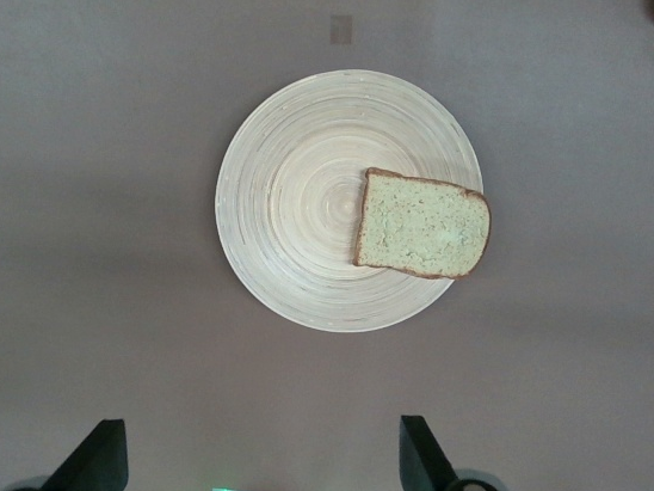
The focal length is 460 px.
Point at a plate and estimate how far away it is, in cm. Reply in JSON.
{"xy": [300, 155], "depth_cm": 53.5}
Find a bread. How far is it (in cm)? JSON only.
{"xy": [425, 227], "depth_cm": 51.8}
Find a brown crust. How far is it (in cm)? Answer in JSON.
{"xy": [371, 169], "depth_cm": 52.7}
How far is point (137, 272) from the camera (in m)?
0.59
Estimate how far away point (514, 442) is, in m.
0.64
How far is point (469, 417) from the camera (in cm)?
63.3
